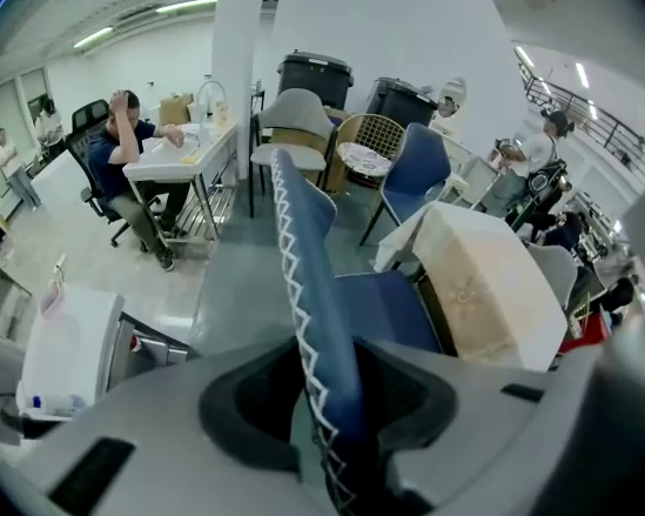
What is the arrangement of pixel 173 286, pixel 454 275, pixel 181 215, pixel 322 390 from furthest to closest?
pixel 181 215 > pixel 173 286 > pixel 454 275 > pixel 322 390

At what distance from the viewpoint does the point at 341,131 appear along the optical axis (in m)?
1.121

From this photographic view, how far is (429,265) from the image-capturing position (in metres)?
0.551

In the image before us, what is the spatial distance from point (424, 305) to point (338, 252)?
2.300ft

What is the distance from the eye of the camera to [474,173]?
87.92 inches

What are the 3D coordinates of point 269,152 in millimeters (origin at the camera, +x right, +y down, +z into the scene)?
(-321, -634, 943)

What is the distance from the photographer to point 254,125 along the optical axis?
81.1 centimetres

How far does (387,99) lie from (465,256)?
156.8 cm

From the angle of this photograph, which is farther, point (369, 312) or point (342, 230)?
point (342, 230)

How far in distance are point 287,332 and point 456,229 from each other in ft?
2.683

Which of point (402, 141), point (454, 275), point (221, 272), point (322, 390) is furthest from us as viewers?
point (221, 272)

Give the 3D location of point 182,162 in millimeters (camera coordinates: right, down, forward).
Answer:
(-664, -444, 648)

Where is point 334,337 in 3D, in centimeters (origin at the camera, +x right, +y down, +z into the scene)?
(0.5, 3.2, 6.7)

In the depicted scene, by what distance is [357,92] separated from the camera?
1.488 metres

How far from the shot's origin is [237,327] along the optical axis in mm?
785

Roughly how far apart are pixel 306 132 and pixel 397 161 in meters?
0.725

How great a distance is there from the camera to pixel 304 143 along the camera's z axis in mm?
1183

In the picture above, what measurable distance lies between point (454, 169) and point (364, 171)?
2170 mm

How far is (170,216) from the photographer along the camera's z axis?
1.159 meters

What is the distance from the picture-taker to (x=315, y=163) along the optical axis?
3.124 feet

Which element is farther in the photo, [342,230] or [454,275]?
[342,230]

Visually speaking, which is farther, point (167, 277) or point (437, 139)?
point (167, 277)

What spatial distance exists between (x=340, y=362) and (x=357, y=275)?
20.74 inches
